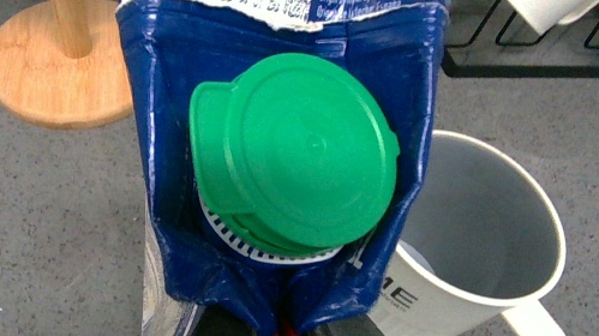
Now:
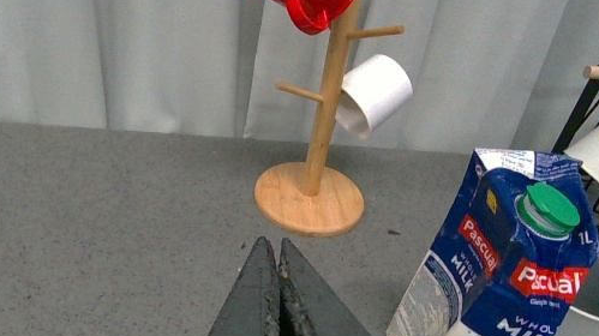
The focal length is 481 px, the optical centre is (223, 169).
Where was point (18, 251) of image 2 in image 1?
out of view
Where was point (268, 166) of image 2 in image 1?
[19, 9]
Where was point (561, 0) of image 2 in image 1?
out of view
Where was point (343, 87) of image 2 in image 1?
out of view
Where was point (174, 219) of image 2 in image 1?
out of view
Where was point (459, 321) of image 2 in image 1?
out of view
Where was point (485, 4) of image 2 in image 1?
out of view
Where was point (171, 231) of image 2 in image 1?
out of view
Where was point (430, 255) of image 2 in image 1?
hidden
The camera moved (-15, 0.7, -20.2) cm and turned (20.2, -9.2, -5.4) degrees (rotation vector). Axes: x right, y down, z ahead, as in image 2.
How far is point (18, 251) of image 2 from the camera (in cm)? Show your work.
In image 1: out of view, so can't triangulate
Depth by eye: about 48.4 cm
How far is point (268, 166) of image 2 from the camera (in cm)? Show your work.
In image 1: (19, 9)
Lens distortion: small
Corrected for the turn = (19, 9) rotated by (-20.2, 9.2, 5.4) degrees = (120, 175)
Disparity in x = 120 - 268 = -148 px
Pixels from centre = 120 - 223 = -103 px
Depth = (focal length * move right - pixels from centre * move ahead) / disparity = (481 * (-15) - (-103) * (-20.2)) / (-148) = (-7215 - 2080.6) / (-148) = -9295.6 / (-148) = 62.8 cm
